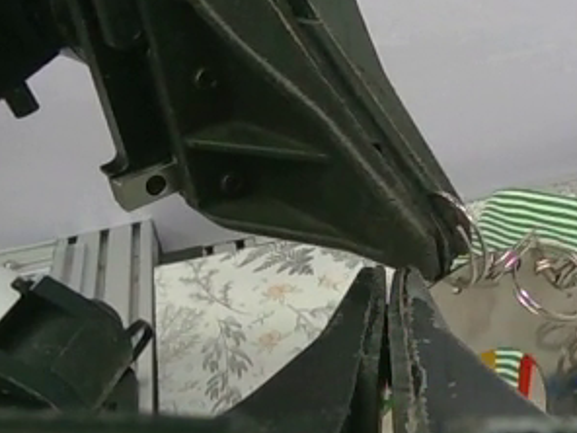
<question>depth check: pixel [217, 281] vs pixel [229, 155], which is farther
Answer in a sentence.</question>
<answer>I'd go with pixel [217, 281].</answer>
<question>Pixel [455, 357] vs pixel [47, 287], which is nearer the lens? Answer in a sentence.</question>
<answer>I'd say pixel [455, 357].</answer>
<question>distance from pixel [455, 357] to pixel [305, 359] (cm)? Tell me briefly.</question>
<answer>roughly 2.0 cm</answer>
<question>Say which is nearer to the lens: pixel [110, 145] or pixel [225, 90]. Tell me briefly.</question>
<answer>Pixel [225, 90], it seems.</answer>
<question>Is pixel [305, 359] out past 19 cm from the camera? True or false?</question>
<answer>false</answer>
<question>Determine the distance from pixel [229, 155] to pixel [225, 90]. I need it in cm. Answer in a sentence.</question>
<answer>That's roughly 1.8 cm.</answer>
